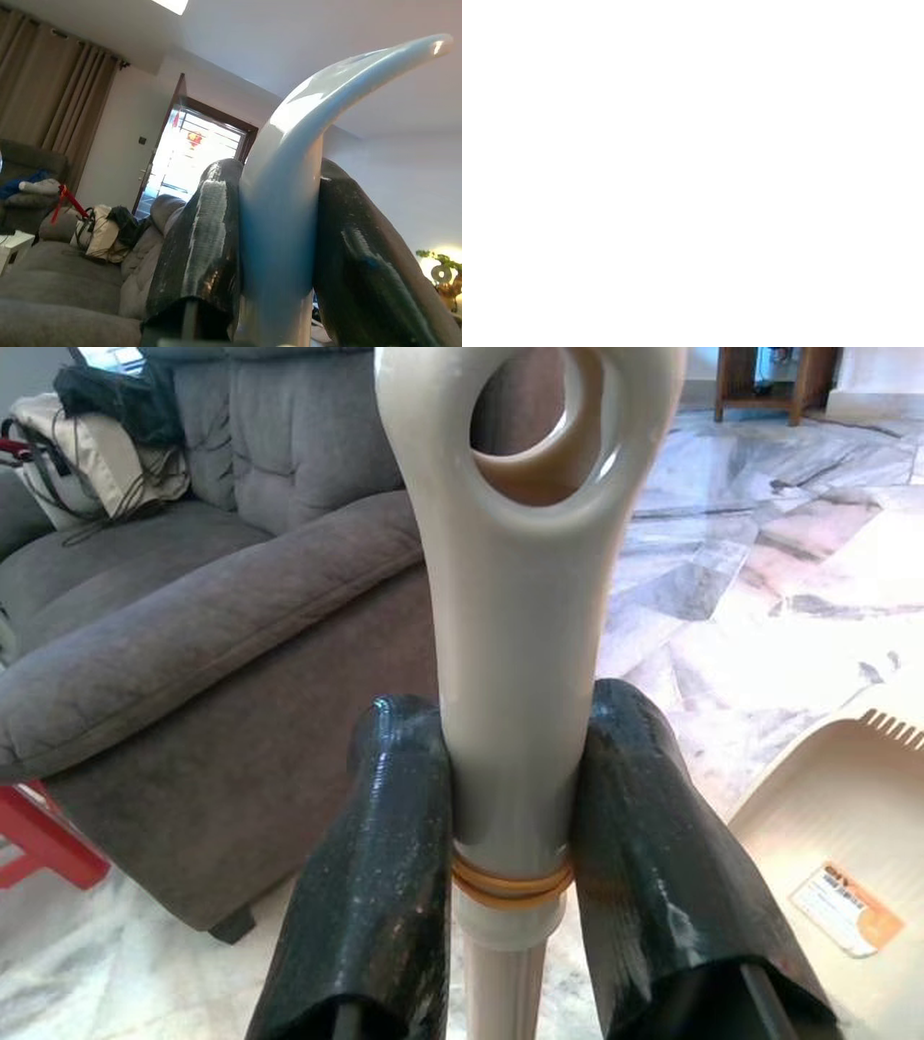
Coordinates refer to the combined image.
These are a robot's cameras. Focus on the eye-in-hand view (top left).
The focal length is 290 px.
the white handle near 303,130 range from camera: 63 millimeters.
the spot at 374,208 z distance from camera: 65 millimeters.
distance camera to the spot at 260,182: 67 millimeters.
line length the white handle near 303,130 to the spot at 241,219: 26 millimeters.
camera-to-spot at 341,182 distance: 71 millimeters.
